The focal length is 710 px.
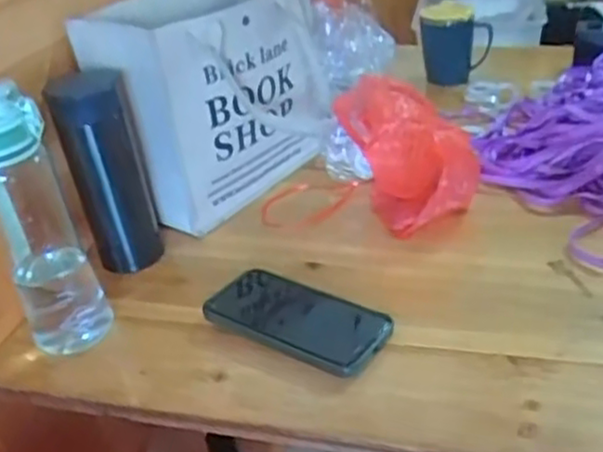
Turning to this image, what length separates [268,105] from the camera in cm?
80.9

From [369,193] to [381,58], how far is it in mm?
266

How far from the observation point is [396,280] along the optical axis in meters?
0.678

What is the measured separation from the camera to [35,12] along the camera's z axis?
0.702 meters

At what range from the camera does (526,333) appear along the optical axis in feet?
1.939

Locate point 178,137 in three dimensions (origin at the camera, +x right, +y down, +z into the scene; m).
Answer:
(-0.126, -0.092, 0.756)

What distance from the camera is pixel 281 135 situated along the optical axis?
0.835m

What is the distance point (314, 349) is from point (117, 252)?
275 mm

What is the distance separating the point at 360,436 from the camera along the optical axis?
52.8 cm

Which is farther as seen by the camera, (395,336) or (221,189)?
(221,189)

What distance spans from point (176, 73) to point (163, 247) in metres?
0.190

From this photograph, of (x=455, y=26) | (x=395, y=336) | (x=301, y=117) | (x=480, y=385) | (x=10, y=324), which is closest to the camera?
(x=480, y=385)

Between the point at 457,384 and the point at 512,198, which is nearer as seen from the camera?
the point at 457,384

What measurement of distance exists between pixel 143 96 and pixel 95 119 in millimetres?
61

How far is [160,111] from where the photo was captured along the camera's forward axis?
73.4cm

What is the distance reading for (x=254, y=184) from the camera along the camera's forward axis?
858 mm

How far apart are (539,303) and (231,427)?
0.288 meters

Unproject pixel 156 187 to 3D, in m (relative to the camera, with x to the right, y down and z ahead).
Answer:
(-0.152, -0.041, 0.771)

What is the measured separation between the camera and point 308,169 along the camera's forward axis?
90.1 cm

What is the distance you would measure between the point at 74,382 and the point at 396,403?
278 mm

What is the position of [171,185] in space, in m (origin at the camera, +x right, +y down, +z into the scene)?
(-0.137, -0.043, 0.777)

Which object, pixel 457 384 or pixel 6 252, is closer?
pixel 457 384

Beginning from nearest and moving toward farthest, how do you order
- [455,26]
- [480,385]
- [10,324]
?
[480,385], [10,324], [455,26]
